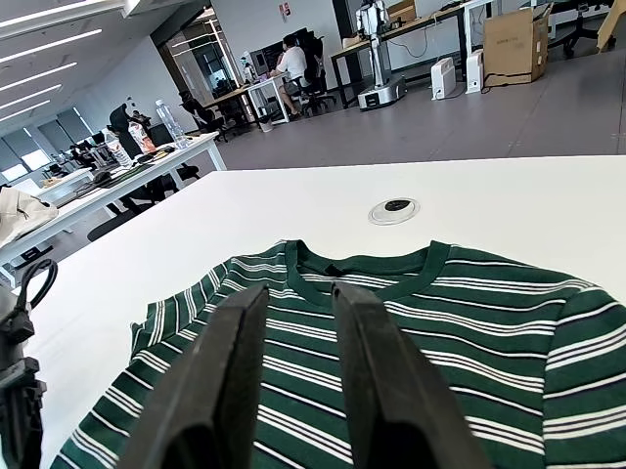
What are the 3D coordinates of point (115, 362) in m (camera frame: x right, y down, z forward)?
(-0.216, 0.117, 0.332)

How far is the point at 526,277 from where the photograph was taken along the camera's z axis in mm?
229

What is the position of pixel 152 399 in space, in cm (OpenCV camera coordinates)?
(-3.4, 3.0, 6.3)

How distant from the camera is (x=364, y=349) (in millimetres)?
64

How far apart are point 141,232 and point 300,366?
581 mm

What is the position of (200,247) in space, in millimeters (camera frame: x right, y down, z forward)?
(-182, -16, 493)

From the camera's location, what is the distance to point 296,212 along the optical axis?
0.48 metres

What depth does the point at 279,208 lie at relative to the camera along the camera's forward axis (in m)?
0.51

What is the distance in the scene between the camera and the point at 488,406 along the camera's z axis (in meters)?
0.17

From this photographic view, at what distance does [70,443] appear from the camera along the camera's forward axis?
0.25 meters

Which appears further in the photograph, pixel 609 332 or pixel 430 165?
pixel 430 165

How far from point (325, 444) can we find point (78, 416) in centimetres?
25.9

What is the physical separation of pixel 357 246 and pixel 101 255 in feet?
1.87

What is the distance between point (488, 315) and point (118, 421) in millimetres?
314

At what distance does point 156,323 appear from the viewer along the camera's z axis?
33.9 cm

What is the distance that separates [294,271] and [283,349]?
9.4cm

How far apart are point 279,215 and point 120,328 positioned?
27.3cm

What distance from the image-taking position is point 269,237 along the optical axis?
439 millimetres

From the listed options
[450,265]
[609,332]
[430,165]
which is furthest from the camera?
[430,165]

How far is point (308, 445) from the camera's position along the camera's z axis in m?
0.20

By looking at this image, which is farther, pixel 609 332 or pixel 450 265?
pixel 450 265

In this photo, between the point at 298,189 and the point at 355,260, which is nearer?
the point at 355,260

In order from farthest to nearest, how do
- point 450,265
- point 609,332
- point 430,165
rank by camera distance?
point 430,165, point 450,265, point 609,332
